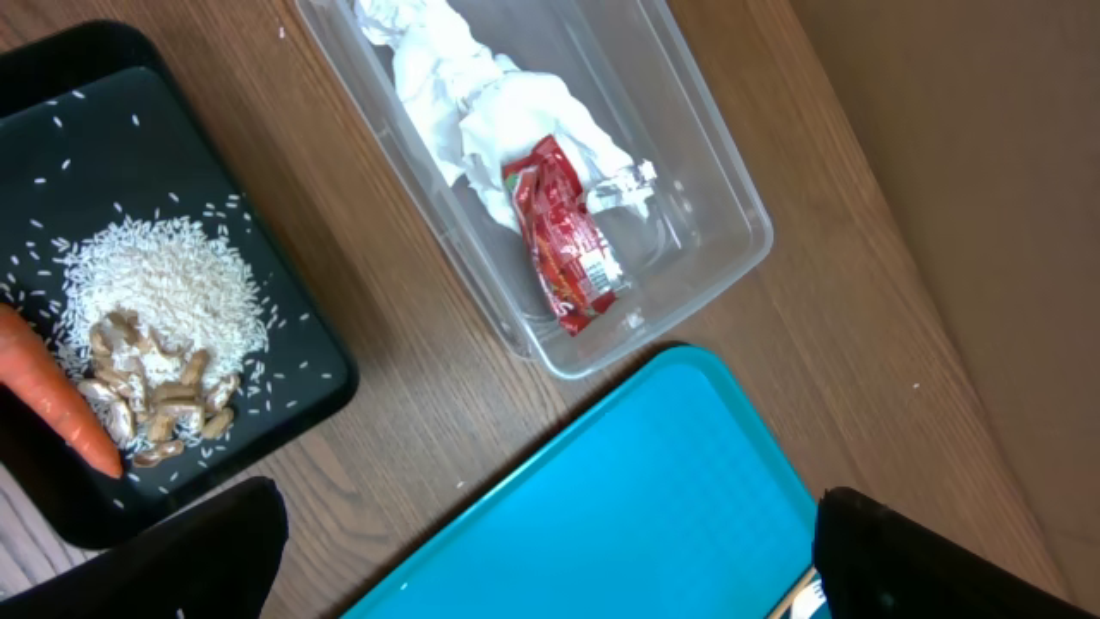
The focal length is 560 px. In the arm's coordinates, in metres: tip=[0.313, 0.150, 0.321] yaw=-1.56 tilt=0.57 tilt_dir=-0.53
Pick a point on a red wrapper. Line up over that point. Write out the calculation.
Red wrapper: pixel (578, 269)
Spot straight below the gripper: (409, 367)
Gap right in the image ≈ 0.112 m
Gap up in the image ≈ 0.071 m
Image right, in the arm's axes = (cos(yaw), sin(yaw)) = (cos(-1.56), sin(-1.56)) = (0.011, -1.000)
Image up, in the arm's axes = (-sin(yaw), cos(yaw)) = (1.000, 0.011)
Move = gap right × image right + gap up × image up = 0.112 × (0.011, -1.000) + 0.071 × (1.000, 0.011) = (0.072, -0.111) m
Target = tip + move = (0.313, 0.150) + (0.072, -0.111) = (0.385, 0.039) m
Length of the move = √(0.072² + (-0.111)²) = 0.132 m
Lined up to begin with (within 0.02 m)? 0.132 ≥ 0.02, so no
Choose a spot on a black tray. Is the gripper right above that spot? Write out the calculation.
Black tray: pixel (86, 78)
Spot straight below the gripper: (409, 367)
Gap right in the image ≈ -0.201 m
Gap up in the image ≈ 0.183 m
Image right, in the arm's axes = (cos(yaw), sin(yaw)) = (cos(-1.56), sin(-1.56)) = (0.011, -1.000)
Image up, in the arm's axes = (-sin(yaw), cos(yaw)) = (1.000, 0.011)
Move = gap right × image right + gap up × image up = -0.201 × (0.011, -1.000) + 0.183 × (1.000, 0.011) = (0.181, 0.203) m
Target = tip + move = (0.313, 0.150) + (0.181, 0.203) = (0.494, 0.353) m
Length of the move = √(0.181² + 0.203²) = 0.272 m
Lined up (within 0.02 m)? 0.272 ≥ 0.02, so no
